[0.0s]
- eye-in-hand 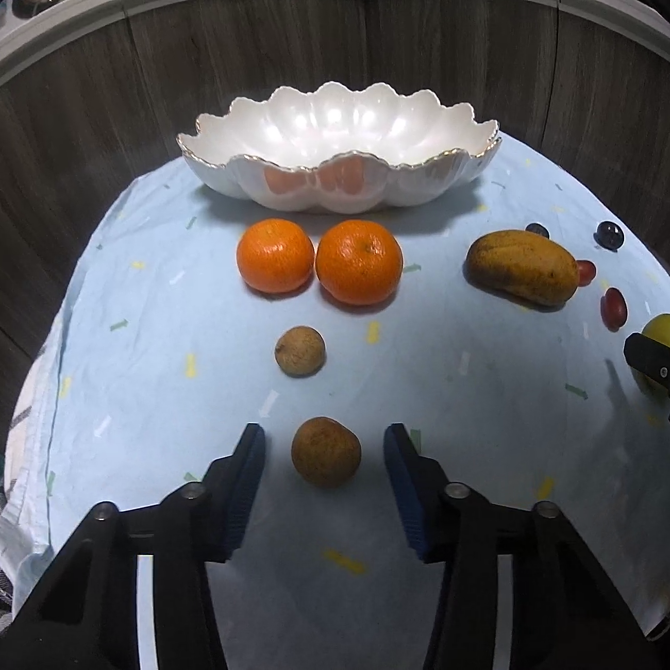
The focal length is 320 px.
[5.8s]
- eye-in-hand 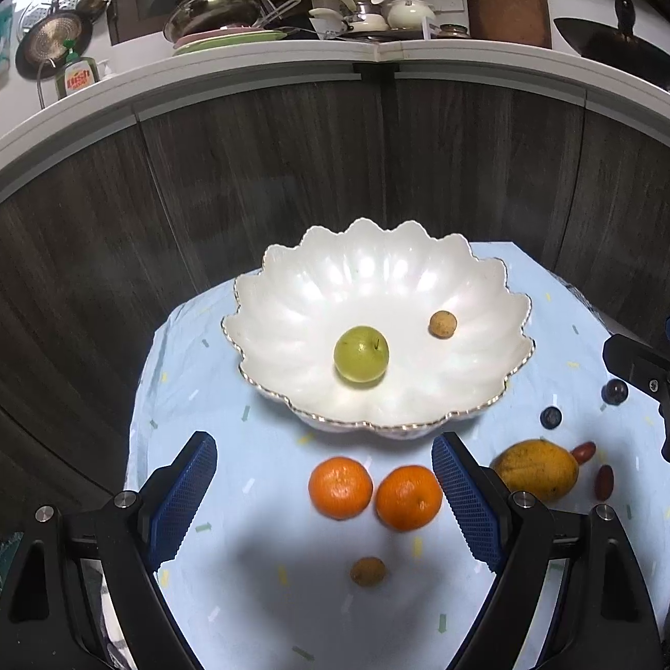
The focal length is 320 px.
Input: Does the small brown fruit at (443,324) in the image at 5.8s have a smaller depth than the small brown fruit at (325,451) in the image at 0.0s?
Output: no
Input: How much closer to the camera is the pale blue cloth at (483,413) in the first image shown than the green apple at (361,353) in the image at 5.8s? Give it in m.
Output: 0.126
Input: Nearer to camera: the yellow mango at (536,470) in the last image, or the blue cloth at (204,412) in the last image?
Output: yellow mango
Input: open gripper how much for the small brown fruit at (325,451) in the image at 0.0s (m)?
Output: 0.026
